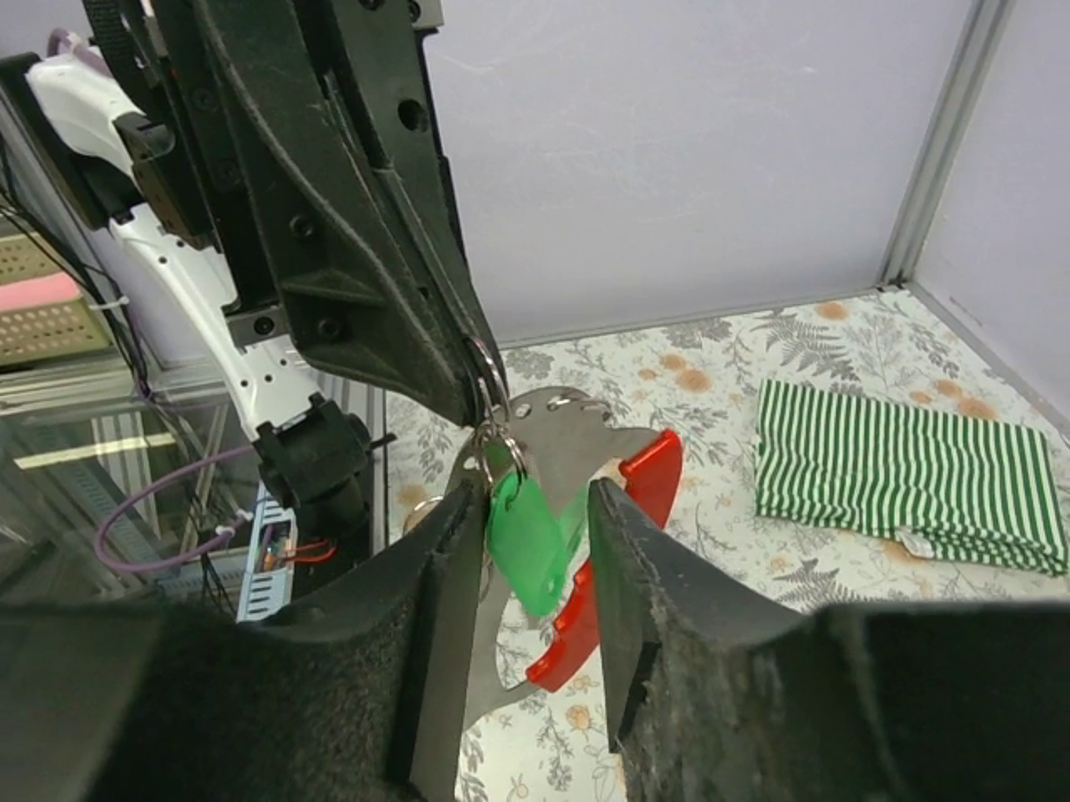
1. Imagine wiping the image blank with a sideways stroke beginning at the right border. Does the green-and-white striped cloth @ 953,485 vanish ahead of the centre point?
Yes
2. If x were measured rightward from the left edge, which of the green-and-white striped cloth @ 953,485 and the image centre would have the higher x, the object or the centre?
The object
